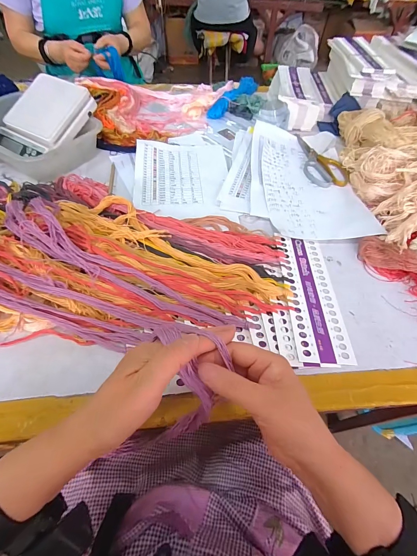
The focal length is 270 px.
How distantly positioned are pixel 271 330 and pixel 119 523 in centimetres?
33.0

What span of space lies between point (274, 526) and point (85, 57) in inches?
48.36

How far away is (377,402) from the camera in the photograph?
13.70 inches

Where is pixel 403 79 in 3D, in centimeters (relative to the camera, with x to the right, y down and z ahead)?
(49.8, -50.7, 69.5)

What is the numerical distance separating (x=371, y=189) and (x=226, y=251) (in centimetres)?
34.5

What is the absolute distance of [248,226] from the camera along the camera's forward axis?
52.7 centimetres

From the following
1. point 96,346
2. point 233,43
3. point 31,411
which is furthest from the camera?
point 233,43

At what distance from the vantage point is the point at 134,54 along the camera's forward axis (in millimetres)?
1075

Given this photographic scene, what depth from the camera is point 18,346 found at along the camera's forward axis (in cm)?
36.7

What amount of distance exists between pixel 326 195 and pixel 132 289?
17.93 inches

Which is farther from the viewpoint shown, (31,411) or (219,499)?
(219,499)

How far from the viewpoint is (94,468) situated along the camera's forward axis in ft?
1.394

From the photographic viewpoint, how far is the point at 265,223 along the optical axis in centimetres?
52.7

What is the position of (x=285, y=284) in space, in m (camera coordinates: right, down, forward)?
(0.123, 0.010, 0.433)

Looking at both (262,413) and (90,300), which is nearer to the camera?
(262,413)

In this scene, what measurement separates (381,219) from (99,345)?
54.5 cm

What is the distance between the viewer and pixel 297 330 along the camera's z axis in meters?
0.390

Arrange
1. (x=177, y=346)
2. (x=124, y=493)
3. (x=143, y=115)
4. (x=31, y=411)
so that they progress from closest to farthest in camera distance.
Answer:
(x=177, y=346)
(x=31, y=411)
(x=124, y=493)
(x=143, y=115)

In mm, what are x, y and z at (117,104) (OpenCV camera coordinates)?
(-246, -466, 733)

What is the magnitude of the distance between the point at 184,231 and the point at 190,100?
541 millimetres

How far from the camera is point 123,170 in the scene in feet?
1.994

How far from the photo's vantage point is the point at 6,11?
888mm

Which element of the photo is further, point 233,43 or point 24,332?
point 233,43
